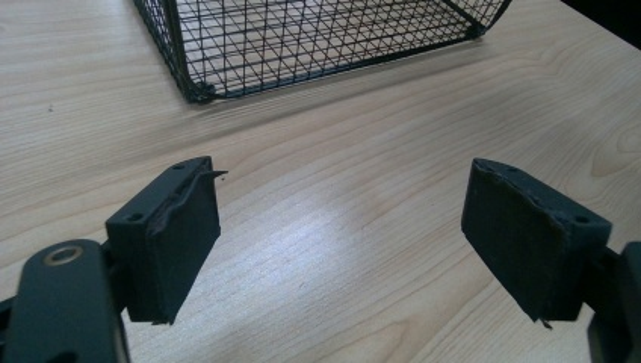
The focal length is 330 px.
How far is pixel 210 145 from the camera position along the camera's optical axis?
0.206 meters

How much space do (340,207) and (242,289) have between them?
7.3 centimetres

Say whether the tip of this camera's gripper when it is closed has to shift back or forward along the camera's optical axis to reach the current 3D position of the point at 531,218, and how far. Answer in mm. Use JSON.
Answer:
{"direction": "back", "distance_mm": 30}

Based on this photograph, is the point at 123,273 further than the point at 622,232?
No

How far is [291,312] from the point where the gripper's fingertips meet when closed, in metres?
0.087

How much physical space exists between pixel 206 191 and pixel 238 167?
4.12 inches

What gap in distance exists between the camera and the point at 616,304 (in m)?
0.063

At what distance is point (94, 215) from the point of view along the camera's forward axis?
16.7cm

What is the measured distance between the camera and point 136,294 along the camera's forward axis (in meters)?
0.072

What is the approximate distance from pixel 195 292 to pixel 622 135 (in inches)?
14.83

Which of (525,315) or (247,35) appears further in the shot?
(247,35)

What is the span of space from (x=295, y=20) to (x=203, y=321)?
26.3cm

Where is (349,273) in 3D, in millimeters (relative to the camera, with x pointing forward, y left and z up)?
(175, -16, -49)

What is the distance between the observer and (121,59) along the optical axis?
9.22 inches

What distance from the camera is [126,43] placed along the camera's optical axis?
0.802ft

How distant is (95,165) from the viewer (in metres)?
0.183

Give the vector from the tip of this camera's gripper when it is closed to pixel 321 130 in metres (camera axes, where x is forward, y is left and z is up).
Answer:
(0.123, 0.004, 0.031)

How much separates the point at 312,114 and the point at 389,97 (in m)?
0.070

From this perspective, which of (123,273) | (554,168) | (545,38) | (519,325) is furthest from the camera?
(545,38)

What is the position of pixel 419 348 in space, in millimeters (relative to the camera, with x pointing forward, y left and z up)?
(160, -48, -82)

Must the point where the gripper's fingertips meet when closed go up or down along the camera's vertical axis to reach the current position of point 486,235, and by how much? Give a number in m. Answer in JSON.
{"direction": "down", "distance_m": 0.020}

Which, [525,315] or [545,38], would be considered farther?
[545,38]

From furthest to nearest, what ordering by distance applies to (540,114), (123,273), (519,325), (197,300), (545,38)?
(545,38)
(540,114)
(519,325)
(197,300)
(123,273)

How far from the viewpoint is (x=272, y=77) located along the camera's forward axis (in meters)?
0.252

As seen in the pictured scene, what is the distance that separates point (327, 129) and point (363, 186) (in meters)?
0.052

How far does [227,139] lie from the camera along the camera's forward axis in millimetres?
211

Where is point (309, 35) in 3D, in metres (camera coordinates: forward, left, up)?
(0.293, 0.010, 0.131)
